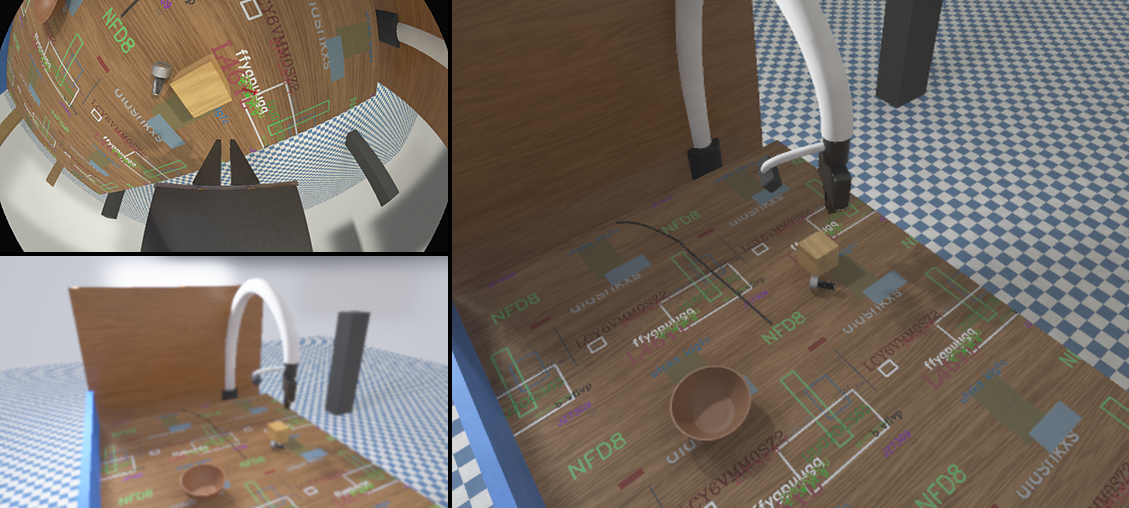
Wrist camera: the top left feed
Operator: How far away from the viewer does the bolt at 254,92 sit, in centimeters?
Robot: approx. 22.2 centimeters
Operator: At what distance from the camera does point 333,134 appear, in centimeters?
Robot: approx. 140.1 centimeters
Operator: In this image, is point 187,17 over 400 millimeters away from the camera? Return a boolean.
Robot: false
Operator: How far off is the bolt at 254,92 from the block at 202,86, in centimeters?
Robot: approx. 9.5 centimeters
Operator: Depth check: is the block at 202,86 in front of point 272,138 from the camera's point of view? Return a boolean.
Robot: true
